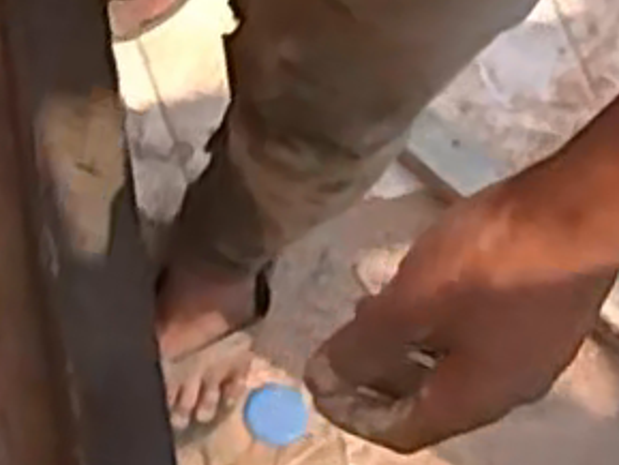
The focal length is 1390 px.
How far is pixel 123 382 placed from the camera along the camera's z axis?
0.647m

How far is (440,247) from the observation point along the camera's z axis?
496mm

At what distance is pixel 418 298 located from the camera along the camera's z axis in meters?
0.504

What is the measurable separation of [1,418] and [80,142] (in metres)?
0.145

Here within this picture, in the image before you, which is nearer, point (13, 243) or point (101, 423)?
point (101, 423)

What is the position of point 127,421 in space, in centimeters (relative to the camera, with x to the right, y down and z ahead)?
(-8.5, 8.8, 64.1)

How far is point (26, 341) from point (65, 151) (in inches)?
3.96

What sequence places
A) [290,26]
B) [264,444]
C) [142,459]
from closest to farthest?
[142,459]
[290,26]
[264,444]

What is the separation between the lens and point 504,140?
53.12 inches

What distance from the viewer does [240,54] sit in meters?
0.791

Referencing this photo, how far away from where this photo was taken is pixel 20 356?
2.282ft

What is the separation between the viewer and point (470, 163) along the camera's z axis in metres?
1.342

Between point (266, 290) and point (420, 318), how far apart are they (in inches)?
28.39

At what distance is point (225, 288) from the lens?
48.20 inches

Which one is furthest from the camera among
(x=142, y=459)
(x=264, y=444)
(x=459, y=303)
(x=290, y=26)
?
(x=264, y=444)

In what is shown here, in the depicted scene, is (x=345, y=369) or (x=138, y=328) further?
(x=138, y=328)

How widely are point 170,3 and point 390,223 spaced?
29.0 cm

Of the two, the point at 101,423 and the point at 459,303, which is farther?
the point at 101,423

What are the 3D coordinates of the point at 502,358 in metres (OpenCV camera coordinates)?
(0.068, 0.045, 0.501)

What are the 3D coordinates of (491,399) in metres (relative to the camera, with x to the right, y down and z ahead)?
(0.066, 0.061, 0.510)

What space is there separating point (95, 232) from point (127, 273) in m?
0.025

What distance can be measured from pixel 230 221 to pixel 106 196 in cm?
42.1

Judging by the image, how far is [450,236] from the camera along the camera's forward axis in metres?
0.492
